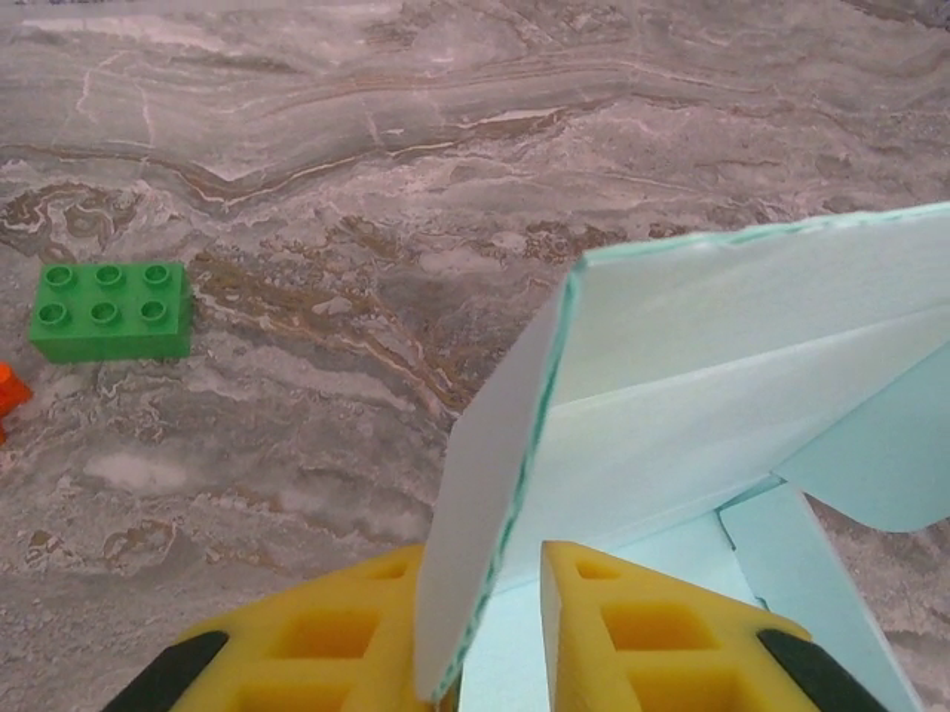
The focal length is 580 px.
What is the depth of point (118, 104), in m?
0.279
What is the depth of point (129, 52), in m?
0.296
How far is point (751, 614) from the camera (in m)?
0.066
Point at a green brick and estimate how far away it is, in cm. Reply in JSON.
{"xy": [97, 312], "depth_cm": 20.9}
